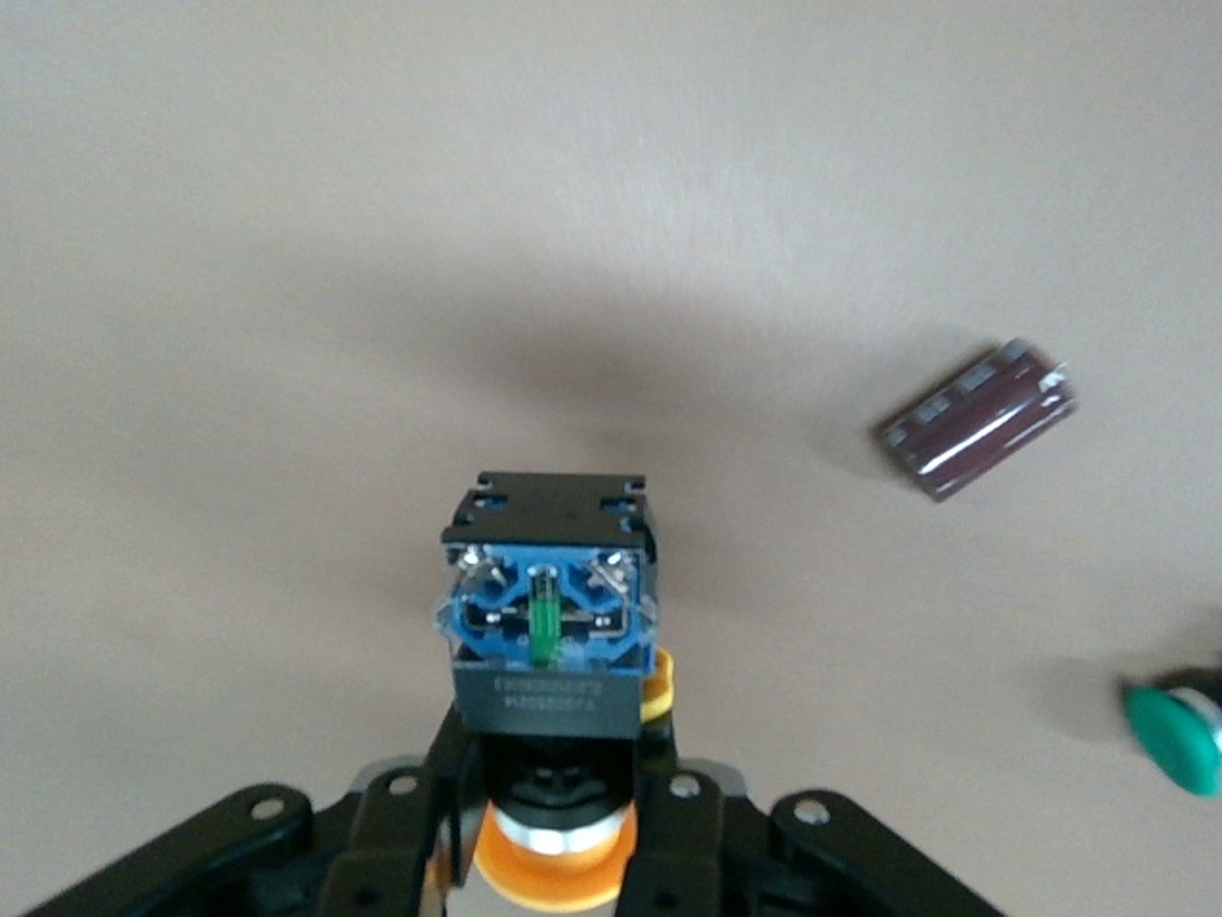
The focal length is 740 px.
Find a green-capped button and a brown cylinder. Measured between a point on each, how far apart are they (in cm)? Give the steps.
Green-capped button: at (1177, 736), depth ≈ 25.6 cm
Brown cylinder: at (976, 415), depth ≈ 23.3 cm
Difference in the image plane ≈ 13.8 cm
Depth difference = 25.6 − 23.3 = 2.3 cm
Total distance = √(difference in the image plane² + depth difference²) = √(13.8² + 2.3²) = 14.0 cm
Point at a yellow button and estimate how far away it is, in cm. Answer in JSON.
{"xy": [550, 648], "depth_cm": 12.7}
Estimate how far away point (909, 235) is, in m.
0.24
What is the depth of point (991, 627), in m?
0.28
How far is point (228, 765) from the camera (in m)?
0.31
